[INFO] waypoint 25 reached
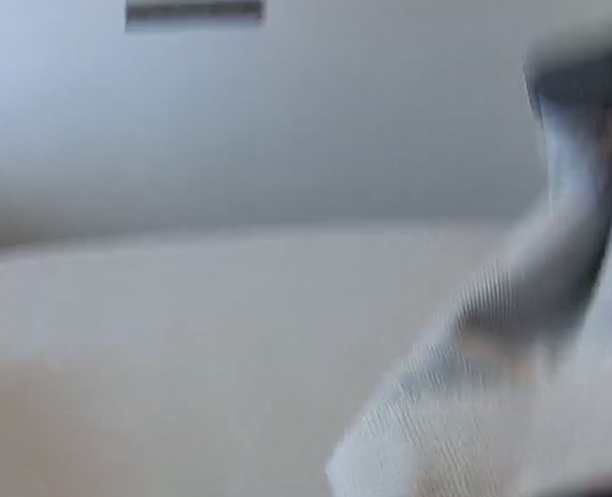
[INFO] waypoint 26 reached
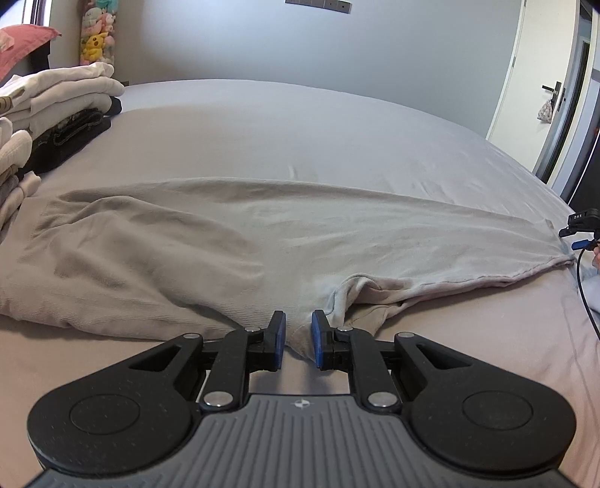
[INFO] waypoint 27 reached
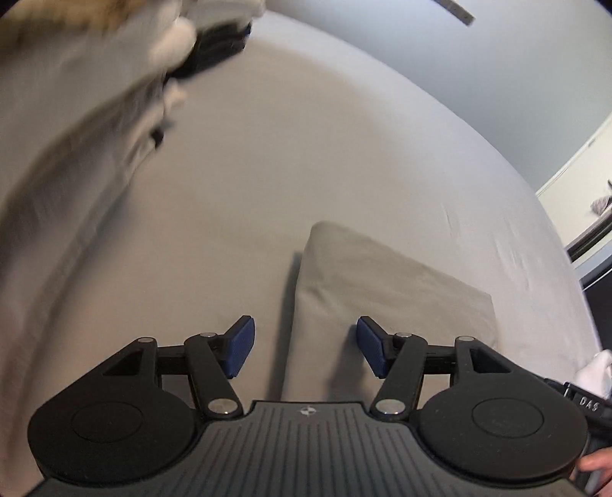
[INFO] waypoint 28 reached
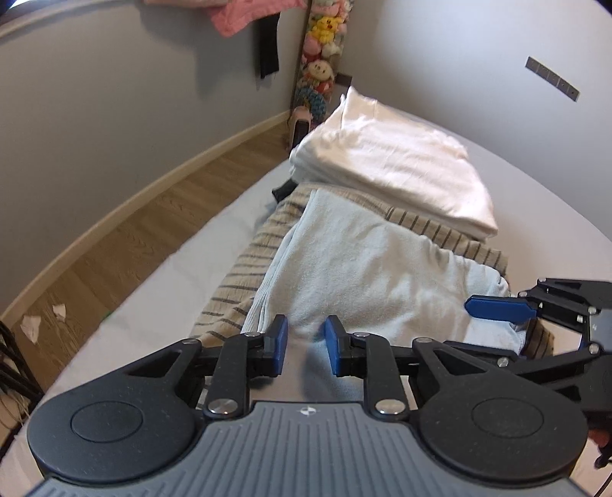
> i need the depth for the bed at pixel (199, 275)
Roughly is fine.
About 36 cm.
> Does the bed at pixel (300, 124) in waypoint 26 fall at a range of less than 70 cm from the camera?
Yes
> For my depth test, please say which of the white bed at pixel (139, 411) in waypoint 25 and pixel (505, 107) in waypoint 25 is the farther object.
Pixel (505, 107) in waypoint 25 is the more distant one.
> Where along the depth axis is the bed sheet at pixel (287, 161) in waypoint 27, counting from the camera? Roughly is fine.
27 cm or so.
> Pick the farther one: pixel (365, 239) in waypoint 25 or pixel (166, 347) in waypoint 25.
Pixel (365, 239) in waypoint 25 is farther.
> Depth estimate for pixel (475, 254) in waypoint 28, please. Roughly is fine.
Estimated at 23 cm.
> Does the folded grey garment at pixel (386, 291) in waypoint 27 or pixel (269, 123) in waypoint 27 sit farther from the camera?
Pixel (269, 123) in waypoint 27 is further away.
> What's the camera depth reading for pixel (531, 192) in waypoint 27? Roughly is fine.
Maybe 103 cm.
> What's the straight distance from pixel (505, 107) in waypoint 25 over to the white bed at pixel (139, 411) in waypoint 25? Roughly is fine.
Just about 186 cm.
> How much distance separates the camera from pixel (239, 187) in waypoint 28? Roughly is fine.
It's roughly 127 cm from the lens.
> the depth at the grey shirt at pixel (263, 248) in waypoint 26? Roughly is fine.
Roughly 24 cm from the viewpoint.
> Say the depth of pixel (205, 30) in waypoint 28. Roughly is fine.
86 cm, roughly.
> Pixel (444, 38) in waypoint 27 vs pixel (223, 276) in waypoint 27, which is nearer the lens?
Pixel (223, 276) in waypoint 27, by the look of it.
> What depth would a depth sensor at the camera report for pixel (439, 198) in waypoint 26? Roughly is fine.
39 cm or so.
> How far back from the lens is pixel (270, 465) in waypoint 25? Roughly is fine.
Roughly 58 cm from the viewpoint.
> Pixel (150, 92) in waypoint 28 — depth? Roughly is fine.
It's 84 cm away.
